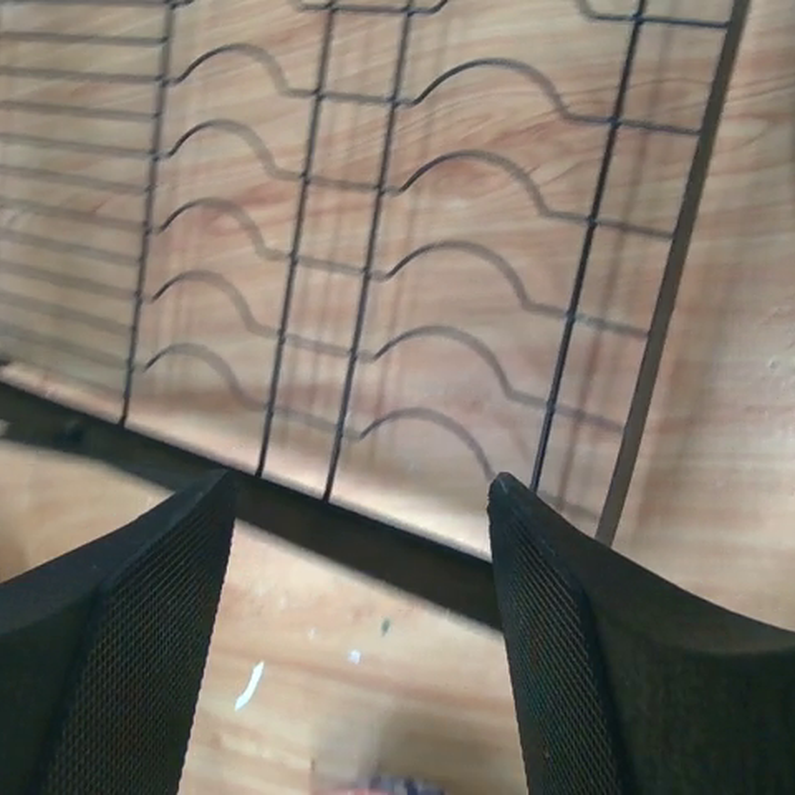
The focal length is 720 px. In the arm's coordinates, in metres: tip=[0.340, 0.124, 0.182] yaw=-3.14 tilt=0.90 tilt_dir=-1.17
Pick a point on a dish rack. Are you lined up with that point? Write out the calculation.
Dish rack: pixel (313, 219)
Going straight down, the gripper lands at: (551, 417)
Error right in the picture ≈ -0.114 m
Error up in the picture ≈ 0.089 m
Picture right, in the arm's axes = (cos(yaw), sin(yaw)) = (cos(-3.14), sin(-3.14)) = (-1.000, -0.002)
Picture up, in the arm's axes = (-sin(yaw), cos(yaw)) = (0.002, -1.000)
Move = error right × picture right + error up × picture up = -0.114 × (-1.000, -0.002) + 0.089 × (0.002, -1.000) = (0.114, -0.089) m
New position = tip + move = (0.340, 0.124) + (0.114, -0.089) = (0.454, 0.035) m
Distance to move = √(0.114² + (-0.089)²) = 0.145 m
Lined up (within 0.02 m)? 0.145 ≥ 0.02, so no
